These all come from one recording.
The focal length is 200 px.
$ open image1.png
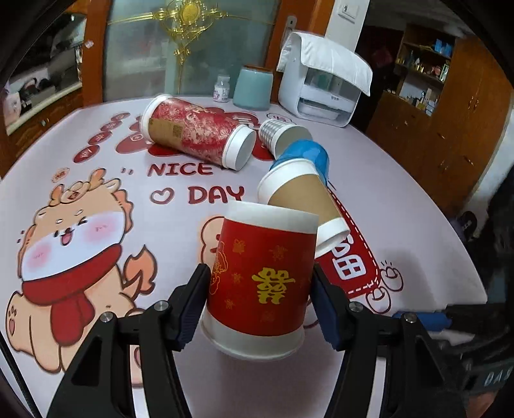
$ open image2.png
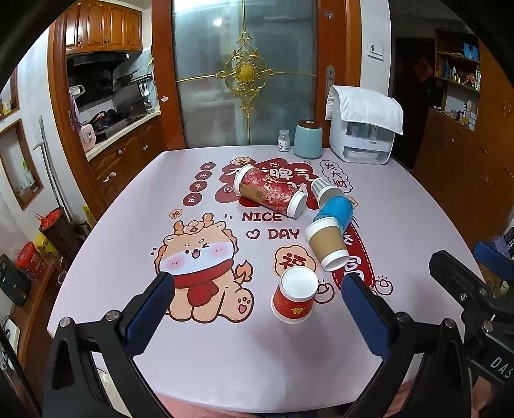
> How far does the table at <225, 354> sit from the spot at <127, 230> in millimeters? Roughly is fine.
398
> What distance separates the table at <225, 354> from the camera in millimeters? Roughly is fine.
244
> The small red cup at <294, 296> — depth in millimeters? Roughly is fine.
241
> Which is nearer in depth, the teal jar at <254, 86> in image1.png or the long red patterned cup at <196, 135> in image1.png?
long red patterned cup
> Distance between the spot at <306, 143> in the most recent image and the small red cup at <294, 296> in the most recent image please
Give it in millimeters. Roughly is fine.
603
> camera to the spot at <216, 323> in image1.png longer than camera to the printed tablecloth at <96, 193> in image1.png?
no
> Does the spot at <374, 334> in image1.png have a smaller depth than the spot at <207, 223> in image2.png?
yes
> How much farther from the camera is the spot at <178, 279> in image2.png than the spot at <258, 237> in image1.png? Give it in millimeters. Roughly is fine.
257
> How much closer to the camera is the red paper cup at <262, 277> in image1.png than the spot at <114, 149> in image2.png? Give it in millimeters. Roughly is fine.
1206
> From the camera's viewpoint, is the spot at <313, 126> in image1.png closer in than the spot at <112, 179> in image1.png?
no
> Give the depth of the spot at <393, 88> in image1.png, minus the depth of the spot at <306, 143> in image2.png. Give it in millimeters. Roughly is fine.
940
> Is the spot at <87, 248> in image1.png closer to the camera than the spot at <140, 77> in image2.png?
yes
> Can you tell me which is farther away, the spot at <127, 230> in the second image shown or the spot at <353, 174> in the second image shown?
spot at <353, 174> in the second image shown
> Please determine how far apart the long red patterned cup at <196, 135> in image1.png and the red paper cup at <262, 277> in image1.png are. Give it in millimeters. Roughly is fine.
219
